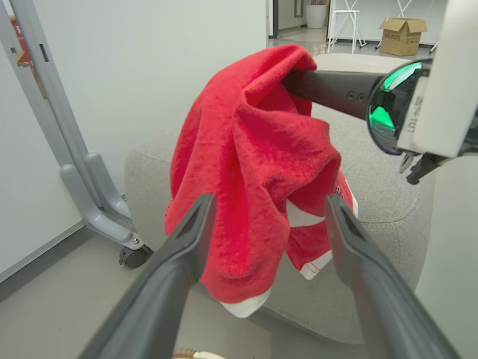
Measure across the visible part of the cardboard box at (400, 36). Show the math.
Physical size ~ 39.9 cm
Edges: (382, 36), (420, 37)
Size in the image = sqrt((420 - 382)**2 + (37 - 36)**2) = 38 px
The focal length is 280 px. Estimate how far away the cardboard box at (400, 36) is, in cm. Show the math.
Depth = focal length * physical size / size in the image = 280 * 39.9 / 38 = 294.0 cm
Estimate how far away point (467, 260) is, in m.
0.694
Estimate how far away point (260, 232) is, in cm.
13.3
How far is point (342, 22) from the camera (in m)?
3.525
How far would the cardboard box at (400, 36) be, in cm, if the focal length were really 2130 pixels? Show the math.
Depth = focal length * physical size / size in the image = 2130 * 39.9 / 38 = 2236.5 cm
